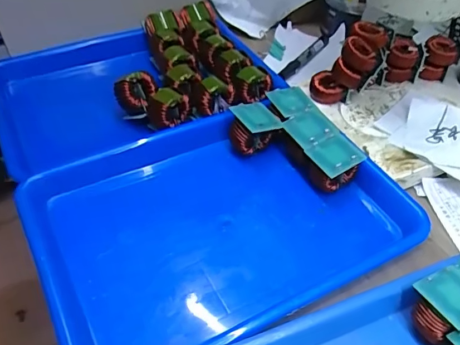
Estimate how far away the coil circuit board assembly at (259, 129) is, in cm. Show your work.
Endpoints: (251, 103), (251, 155)
Physical span ≈ 5.8 cm
Apparent span = 155 - 103 = 52 px
Focal length ≈ 420 px
Distance = focal length · physical span / apparent span = 420 · 5.8 / 52 = 46.8 cm
